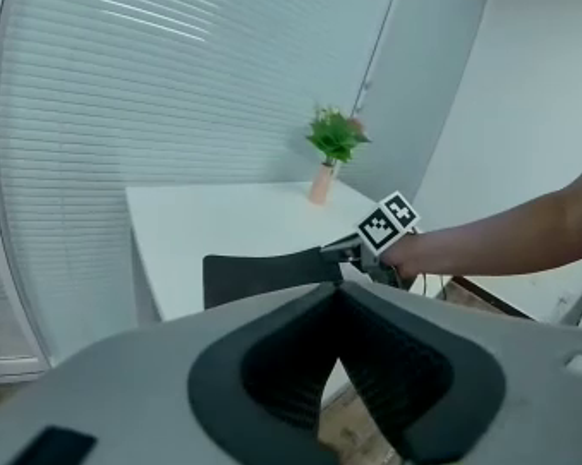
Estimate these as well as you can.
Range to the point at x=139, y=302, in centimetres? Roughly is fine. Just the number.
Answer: 86
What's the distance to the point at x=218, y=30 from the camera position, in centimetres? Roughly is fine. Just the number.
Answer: 51
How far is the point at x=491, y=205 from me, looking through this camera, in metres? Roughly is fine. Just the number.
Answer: 1.63
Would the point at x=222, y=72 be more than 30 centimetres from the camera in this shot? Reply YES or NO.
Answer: YES.
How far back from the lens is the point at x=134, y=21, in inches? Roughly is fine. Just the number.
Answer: 16
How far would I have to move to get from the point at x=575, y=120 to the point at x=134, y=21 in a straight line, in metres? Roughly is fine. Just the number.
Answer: 2.45
